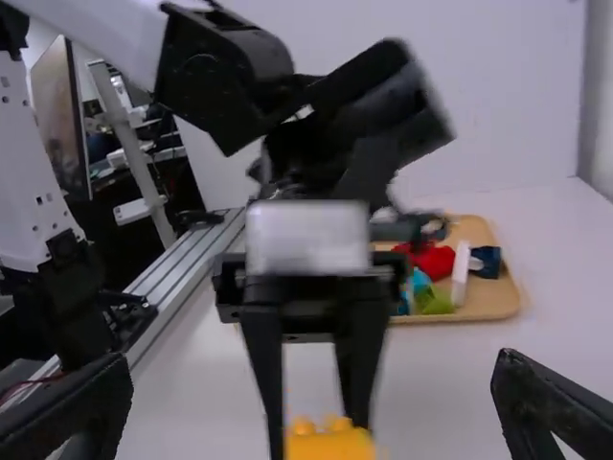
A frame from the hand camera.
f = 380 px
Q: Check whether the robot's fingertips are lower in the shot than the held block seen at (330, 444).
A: nope
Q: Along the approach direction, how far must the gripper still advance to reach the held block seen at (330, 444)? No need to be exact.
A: 2 cm
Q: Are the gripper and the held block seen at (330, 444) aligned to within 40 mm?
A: nope
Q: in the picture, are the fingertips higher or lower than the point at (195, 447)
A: higher
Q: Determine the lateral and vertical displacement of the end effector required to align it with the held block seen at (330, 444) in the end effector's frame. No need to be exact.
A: 1 cm right and 6 cm down
